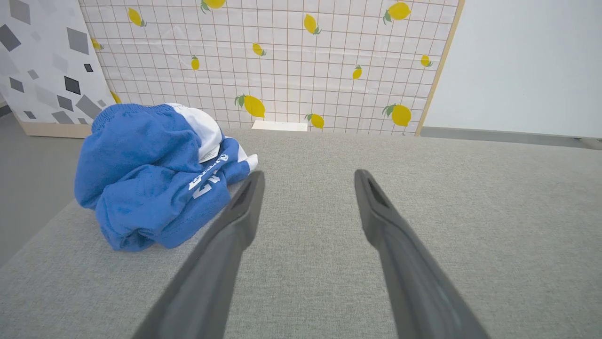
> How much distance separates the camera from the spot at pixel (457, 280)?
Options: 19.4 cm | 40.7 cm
19.4 cm
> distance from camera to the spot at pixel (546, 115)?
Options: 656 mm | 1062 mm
1062 mm
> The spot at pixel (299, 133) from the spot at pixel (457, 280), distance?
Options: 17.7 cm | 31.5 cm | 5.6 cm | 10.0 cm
31.5 cm
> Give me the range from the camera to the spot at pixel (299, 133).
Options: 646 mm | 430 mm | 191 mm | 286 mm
430 mm
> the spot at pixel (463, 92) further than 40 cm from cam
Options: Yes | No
Yes
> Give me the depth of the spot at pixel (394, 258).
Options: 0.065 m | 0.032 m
0.065 m
